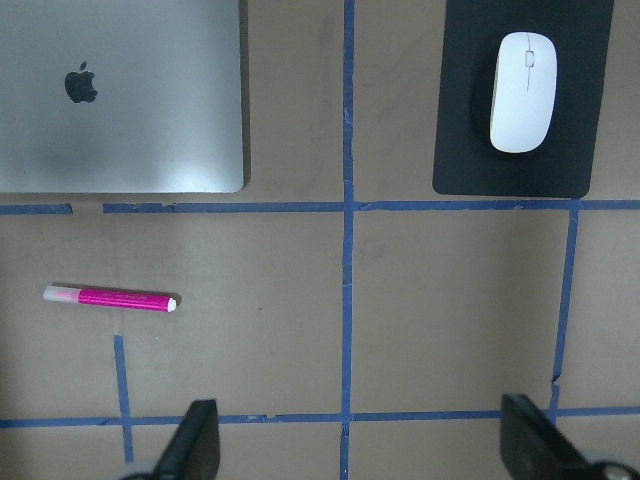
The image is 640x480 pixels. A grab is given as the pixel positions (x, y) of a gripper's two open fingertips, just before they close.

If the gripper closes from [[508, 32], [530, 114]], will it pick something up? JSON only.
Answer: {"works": false, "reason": "finger_hits_object"}

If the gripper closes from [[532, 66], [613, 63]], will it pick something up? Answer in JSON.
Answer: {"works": false, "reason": "finger_hits_object"}

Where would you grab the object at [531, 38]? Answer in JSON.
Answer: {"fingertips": [[478, 92], [557, 95]]}

